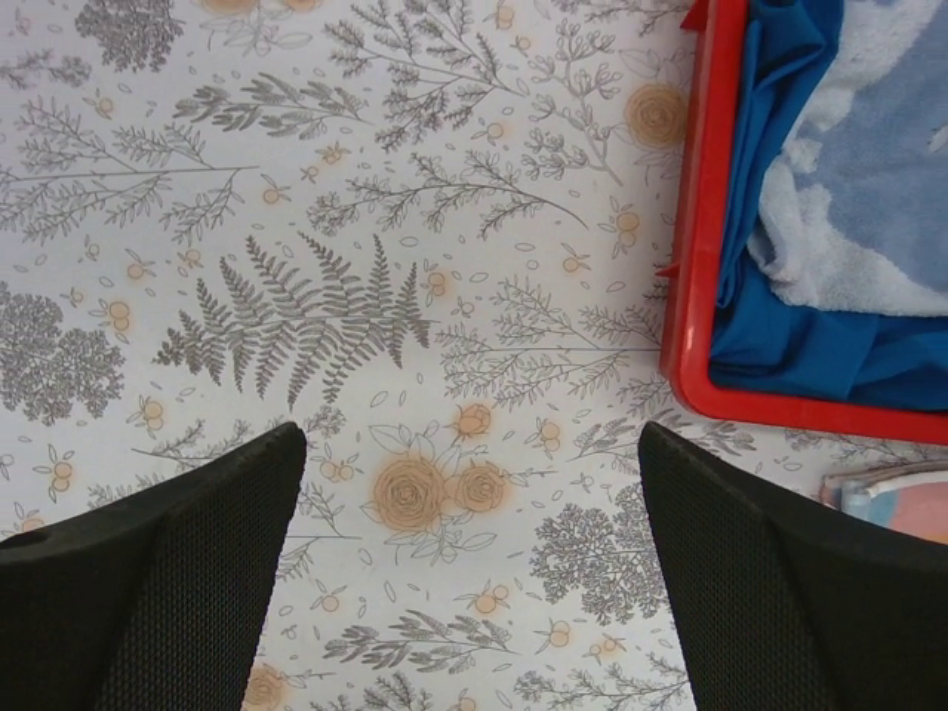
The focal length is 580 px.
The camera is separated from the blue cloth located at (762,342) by 289 millimeters.
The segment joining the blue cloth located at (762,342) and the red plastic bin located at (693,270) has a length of 61 millimeters.
